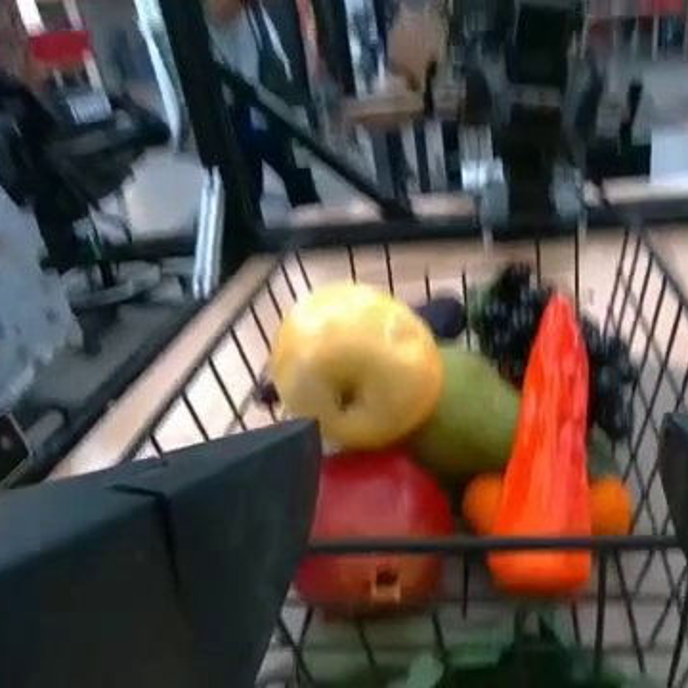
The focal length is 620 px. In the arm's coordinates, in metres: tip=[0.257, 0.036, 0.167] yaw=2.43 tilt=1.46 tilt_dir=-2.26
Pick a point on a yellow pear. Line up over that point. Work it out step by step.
Yellow pear: pixel (354, 346)
Going straight down, the gripper lands: below the picture
Offset right in the picture ≈ -0.052 m
Offset up in the picture ≈ 0.144 m
Picture right, in the arm's axes = (cos(yaw), sin(yaw)) = (cos(2.43), sin(2.43)) = (-0.757, 0.653)
Picture up, in the arm's axes = (-sin(yaw), cos(yaw)) = (-0.653, -0.757)
Move = offset right × picture right + offset up × picture up = -0.052 × (-0.757, 0.653) + 0.144 × (-0.653, -0.757) = (-0.055, -0.143) m
New position = tip + move = (0.257, 0.036) + (-0.055, -0.143) = (0.202, -0.107) m
Distance to move = √((-0.055)² + (-0.143)²) = 0.153 m
Lined up already (within 0.02 m)? 0.153 ≥ 0.02, so no
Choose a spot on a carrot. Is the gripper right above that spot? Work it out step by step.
Carrot: pixel (545, 490)
Going straight down, the gripper lands: below the picture
Offset right in the picture ≈ 0.022 m
Offset up in the picture ≈ 0.114 m
Picture right, in the arm's axes = (cos(yaw), sin(yaw)) = (cos(2.43), sin(2.43)) = (-0.757, 0.653)
Picture up, in the arm's axes = (-sin(yaw), cos(yaw)) = (-0.653, -0.757)
Move = offset right × picture right + offset up × picture up = 0.022 × (-0.757, 0.653) + 0.114 × (-0.653, -0.757) = (-0.091, -0.072) m
New position = tip + move = (0.257, 0.036) + (-0.091, -0.072) = (0.166, -0.036) m
Distance to move = √((-0.091)² + (-0.072)²) = 0.116 m
Lined up (within 0.02 m)? 0.116 ≥ 0.02, so no
